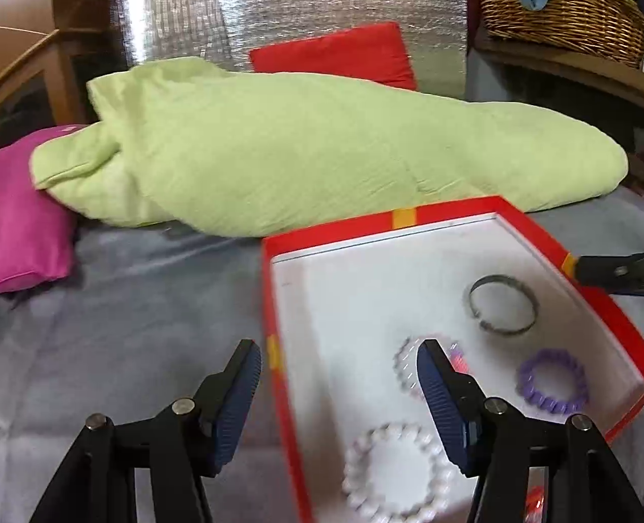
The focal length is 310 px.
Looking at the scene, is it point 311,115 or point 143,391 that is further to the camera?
point 311,115

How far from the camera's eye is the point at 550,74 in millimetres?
498

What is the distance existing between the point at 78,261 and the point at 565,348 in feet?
1.84

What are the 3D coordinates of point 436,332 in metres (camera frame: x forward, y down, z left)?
(0.216, 0.053, -0.085)

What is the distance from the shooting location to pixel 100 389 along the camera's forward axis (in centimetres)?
20.8

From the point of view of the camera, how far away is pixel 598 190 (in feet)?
1.05

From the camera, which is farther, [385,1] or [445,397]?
[385,1]

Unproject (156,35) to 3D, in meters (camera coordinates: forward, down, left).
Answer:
(0.599, -0.617, 0.463)

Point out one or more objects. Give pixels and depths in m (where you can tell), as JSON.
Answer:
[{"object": "long pale green pillow", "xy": [311, 161], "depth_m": 0.286}, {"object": "red cushion", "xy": [337, 53], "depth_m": 0.669}, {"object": "white pearl bracelet", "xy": [397, 476]}, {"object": "silver foil panel", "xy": [286, 3], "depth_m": 0.614}, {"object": "clear pinkish bead bracelet", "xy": [407, 364]}, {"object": "metal bangle", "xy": [503, 306]}]

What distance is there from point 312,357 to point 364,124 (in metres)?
0.22

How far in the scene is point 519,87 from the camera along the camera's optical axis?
0.78 meters

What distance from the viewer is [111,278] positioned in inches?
13.45

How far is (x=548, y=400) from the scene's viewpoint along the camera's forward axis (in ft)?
0.49

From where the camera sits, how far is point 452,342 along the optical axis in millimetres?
207

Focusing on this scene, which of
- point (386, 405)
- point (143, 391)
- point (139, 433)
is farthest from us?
point (143, 391)

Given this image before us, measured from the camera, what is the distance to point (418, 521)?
0.12m

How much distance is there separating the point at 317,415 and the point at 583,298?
247 mm

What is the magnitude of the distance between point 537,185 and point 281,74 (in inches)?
13.26
